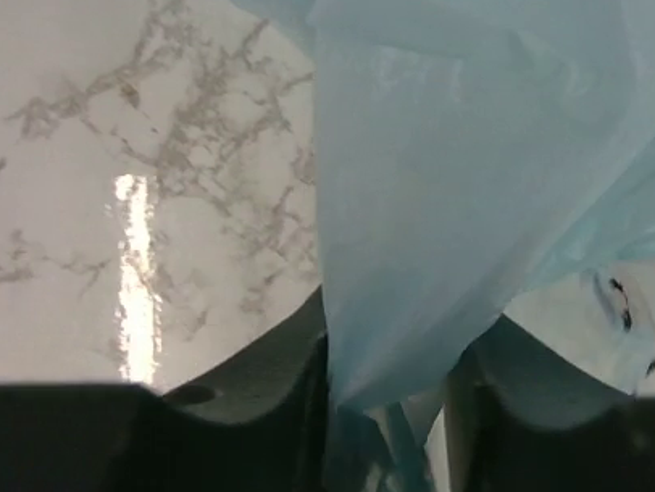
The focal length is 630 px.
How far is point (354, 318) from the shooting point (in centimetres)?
12.2

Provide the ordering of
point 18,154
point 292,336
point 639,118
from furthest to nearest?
point 18,154 → point 639,118 → point 292,336

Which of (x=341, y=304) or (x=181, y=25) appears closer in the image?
(x=341, y=304)

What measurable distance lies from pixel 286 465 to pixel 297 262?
167mm

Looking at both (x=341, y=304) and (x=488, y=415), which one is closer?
(x=488, y=415)

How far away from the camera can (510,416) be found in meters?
0.066

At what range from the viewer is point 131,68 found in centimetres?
22.1

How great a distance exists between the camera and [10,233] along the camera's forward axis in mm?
225

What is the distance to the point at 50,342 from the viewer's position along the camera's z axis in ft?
0.758

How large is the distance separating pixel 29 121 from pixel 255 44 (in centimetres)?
7.9

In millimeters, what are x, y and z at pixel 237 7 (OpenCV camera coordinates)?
(-31, -84, 221)

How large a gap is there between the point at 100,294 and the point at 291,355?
0.155 meters

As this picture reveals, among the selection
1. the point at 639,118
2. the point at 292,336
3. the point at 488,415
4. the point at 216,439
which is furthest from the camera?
the point at 639,118

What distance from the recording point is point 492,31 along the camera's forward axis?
0.187 metres

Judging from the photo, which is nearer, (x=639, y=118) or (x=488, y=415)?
(x=488, y=415)

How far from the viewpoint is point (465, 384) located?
9.8cm

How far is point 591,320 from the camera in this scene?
23.4 centimetres

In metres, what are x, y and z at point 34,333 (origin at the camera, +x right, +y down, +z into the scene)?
(-0.099, 0.029, 0.230)

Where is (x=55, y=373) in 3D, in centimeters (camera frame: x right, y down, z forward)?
(-9.3, 4.3, 23.3)

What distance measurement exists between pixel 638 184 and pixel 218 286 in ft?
0.502

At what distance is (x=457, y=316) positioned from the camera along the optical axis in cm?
11.4

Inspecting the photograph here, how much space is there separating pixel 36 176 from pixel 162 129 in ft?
0.144

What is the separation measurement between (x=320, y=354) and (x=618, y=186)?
0.154m
